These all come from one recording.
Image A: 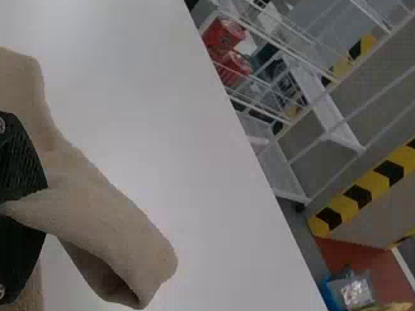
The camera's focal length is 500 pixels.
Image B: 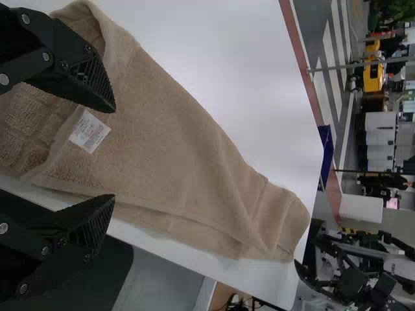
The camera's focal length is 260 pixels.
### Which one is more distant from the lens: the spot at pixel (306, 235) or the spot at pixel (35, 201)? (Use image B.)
the spot at pixel (306, 235)

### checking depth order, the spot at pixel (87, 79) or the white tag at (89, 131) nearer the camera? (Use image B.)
the spot at pixel (87, 79)

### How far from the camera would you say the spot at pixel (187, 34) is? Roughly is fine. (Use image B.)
roughly 34 centimetres

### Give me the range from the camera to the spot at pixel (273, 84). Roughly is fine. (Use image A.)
roughly 237 centimetres

